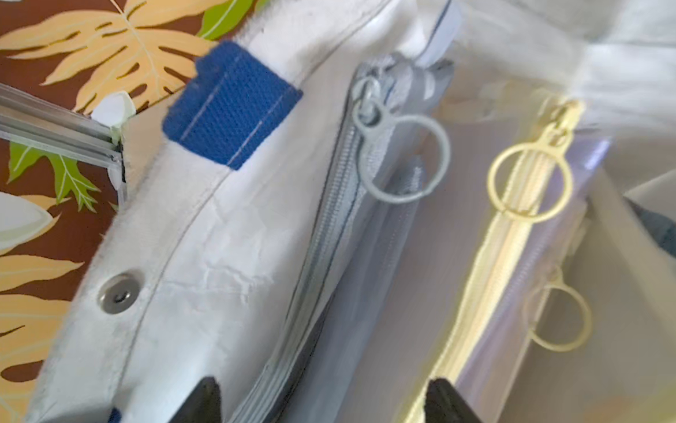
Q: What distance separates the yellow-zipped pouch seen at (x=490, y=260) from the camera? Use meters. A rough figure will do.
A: ~0.13 m
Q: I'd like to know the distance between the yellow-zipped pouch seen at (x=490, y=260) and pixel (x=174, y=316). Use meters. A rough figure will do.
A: ~0.13 m
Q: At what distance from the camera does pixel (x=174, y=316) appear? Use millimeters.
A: ~172 mm
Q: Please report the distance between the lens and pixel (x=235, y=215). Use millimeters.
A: ~169 mm
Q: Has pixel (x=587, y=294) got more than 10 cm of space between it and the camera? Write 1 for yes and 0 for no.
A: 1
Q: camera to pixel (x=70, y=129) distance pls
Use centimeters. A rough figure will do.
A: ~45 cm
